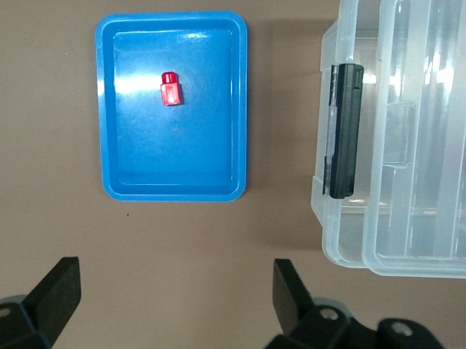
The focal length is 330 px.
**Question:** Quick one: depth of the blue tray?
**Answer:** 60.2 centimetres

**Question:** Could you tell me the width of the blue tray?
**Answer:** 26.5 centimetres

